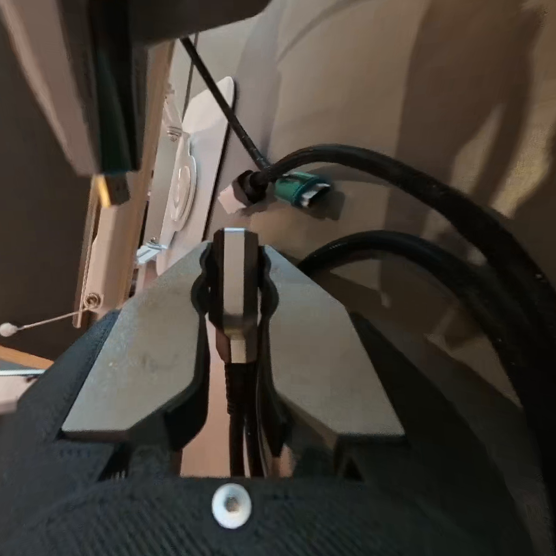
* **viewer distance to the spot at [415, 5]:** 13.8 cm
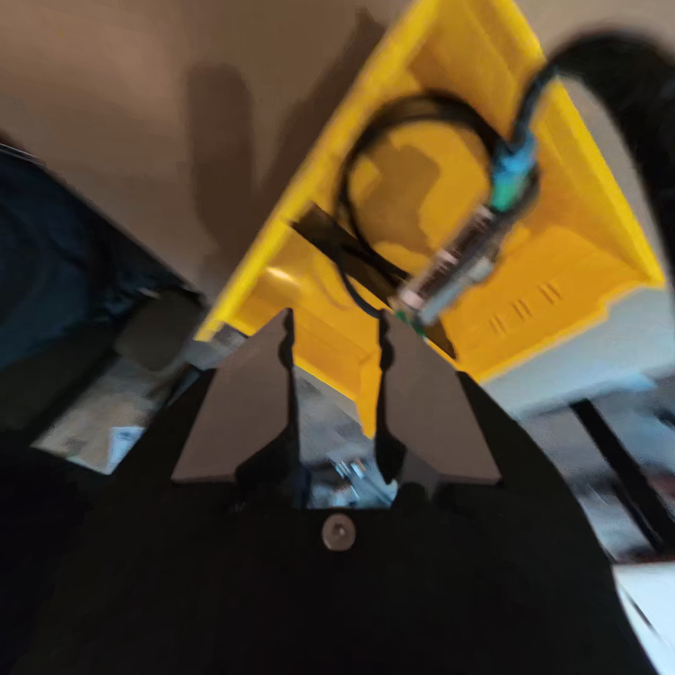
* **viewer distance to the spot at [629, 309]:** 30.3 cm
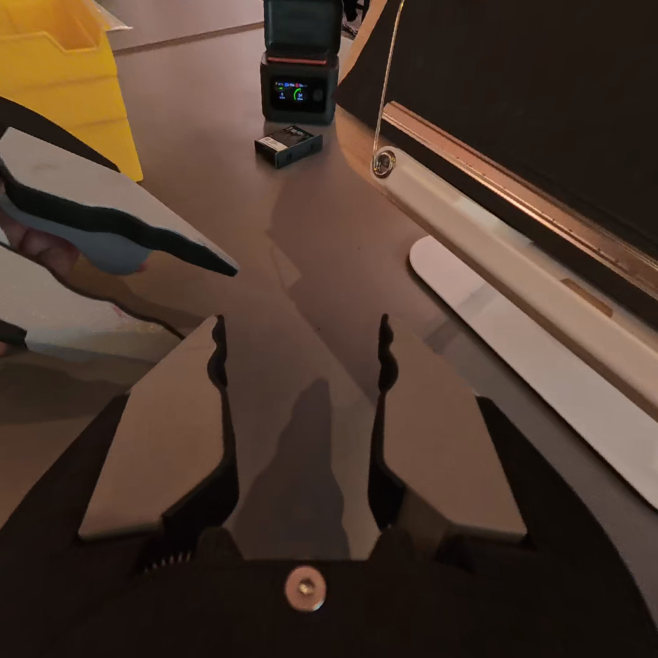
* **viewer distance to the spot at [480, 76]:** 15.3 cm
